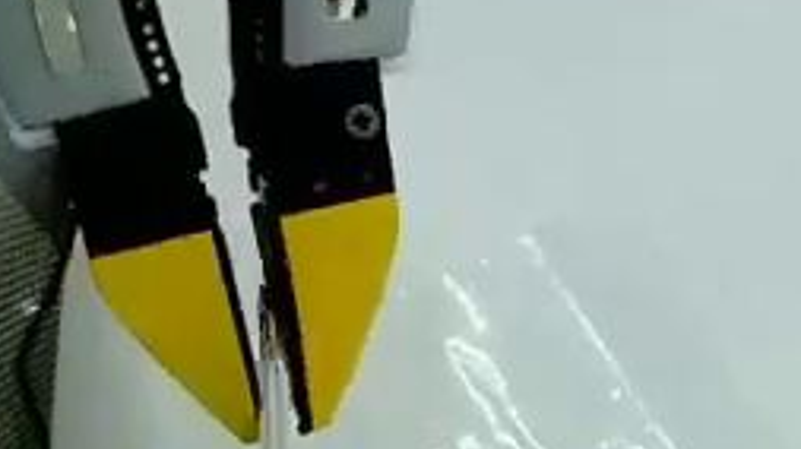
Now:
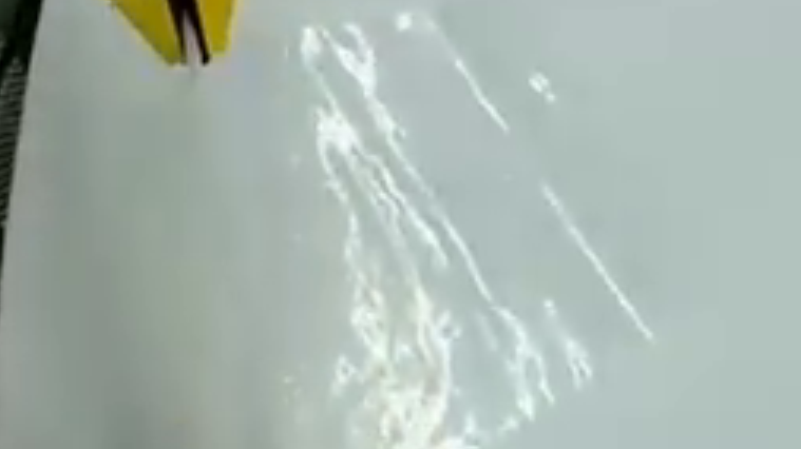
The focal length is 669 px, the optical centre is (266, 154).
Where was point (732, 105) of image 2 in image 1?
[770, 249]
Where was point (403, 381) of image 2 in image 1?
out of view
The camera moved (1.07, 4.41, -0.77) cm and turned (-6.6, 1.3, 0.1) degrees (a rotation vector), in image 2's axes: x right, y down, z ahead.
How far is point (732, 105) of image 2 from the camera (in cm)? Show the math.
Same point in image 1: (770, 249)
Lens distortion: too large to triangulate
Depth by eye ~ 29.8 cm
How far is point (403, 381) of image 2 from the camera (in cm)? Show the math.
Same point in image 1: out of view, so can't triangulate
Depth by eye ~ 18.5 cm
